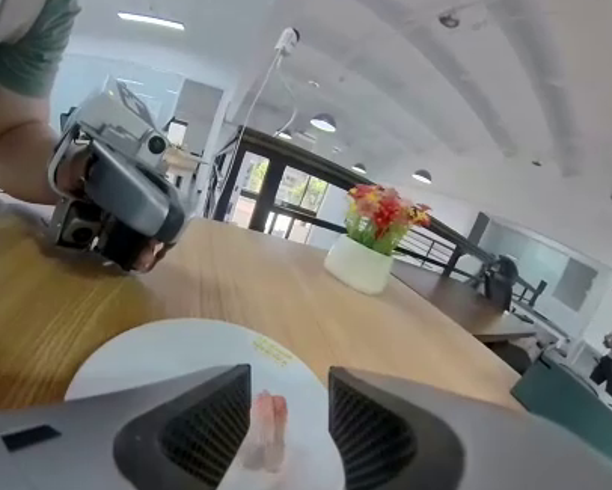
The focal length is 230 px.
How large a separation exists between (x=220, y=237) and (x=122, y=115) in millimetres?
283

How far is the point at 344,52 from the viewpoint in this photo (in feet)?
11.524

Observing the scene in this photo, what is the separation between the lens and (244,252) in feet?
1.278

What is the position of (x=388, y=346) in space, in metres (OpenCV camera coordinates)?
(0.107, 0.128, 0.269)

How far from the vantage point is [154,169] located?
18.6cm

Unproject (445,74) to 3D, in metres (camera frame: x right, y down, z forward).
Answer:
(2.437, -2.948, 3.145)

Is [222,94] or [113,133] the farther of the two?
[222,94]

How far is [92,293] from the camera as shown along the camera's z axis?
0.499 ft

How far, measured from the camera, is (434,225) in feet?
4.096

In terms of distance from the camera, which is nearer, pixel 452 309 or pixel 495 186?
pixel 452 309

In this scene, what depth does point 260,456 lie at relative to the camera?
95 millimetres

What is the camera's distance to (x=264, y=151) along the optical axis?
0.757 meters

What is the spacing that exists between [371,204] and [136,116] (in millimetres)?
328

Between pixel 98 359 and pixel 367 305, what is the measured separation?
0.355m

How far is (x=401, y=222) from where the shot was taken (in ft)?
1.138

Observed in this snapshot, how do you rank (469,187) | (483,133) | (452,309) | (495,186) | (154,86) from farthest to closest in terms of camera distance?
(469,187), (495,186), (483,133), (154,86), (452,309)

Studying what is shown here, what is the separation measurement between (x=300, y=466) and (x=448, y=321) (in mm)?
457
